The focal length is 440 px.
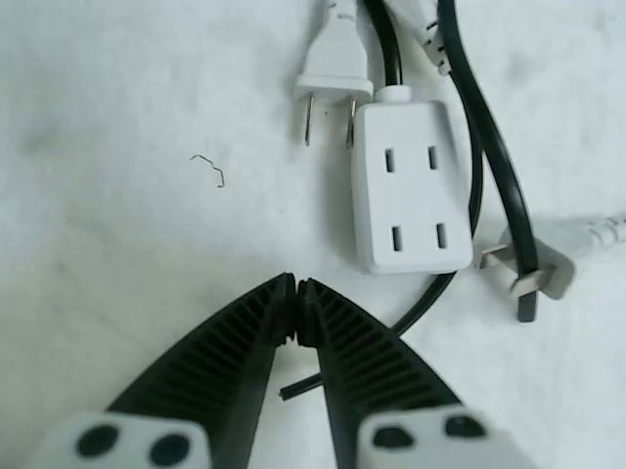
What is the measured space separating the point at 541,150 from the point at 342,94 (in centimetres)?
7.0

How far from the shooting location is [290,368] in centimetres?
14.0

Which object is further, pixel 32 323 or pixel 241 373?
pixel 32 323

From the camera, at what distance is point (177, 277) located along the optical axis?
0.460 feet

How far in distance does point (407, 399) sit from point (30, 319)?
0.12 m

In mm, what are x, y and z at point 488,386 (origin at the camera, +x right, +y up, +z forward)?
(58, -51, 144)

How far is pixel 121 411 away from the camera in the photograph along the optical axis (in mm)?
81

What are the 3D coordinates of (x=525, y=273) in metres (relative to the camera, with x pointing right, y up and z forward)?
(0.061, -0.013, 0.124)

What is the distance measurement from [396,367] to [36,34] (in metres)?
0.15

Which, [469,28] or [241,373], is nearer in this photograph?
[241,373]

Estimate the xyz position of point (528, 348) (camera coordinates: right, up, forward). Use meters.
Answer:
(0.071, -0.039, 0.144)

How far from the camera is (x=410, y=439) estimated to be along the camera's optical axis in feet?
0.24

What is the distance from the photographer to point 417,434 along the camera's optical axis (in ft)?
0.24

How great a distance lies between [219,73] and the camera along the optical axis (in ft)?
0.48

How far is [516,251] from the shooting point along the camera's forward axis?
0.406 feet

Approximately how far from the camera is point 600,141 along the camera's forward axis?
15.0 centimetres

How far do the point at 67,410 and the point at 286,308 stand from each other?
0.251 feet

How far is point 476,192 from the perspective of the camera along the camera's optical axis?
0.478 feet

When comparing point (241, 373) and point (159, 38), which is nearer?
point (241, 373)

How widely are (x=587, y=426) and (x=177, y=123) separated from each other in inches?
6.48
